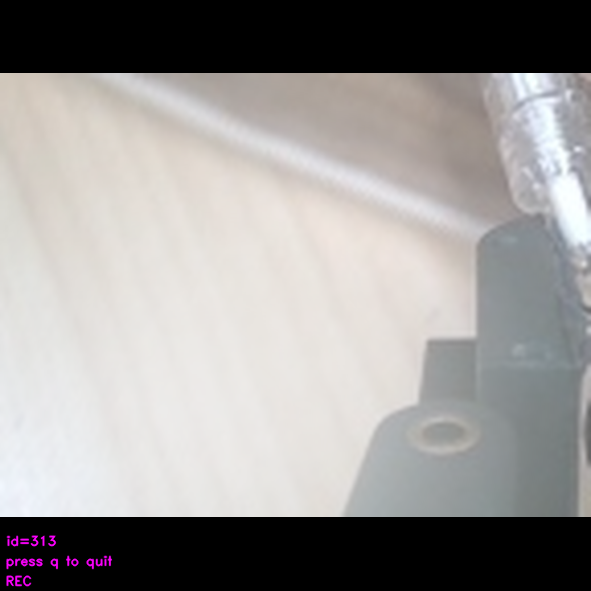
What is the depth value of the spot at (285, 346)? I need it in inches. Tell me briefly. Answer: Maybe 5 inches.
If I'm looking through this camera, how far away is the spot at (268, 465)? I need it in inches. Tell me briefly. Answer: Maybe 5 inches.
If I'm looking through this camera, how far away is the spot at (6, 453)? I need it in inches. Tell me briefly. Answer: 6 inches.
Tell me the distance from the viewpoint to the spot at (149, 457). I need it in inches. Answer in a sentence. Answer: I'd say 5 inches.
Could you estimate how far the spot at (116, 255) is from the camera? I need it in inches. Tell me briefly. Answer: Roughly 6 inches.
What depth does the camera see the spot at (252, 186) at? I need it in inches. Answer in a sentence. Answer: Its depth is about 6 inches.
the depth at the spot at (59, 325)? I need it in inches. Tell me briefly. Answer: 6 inches, roughly.
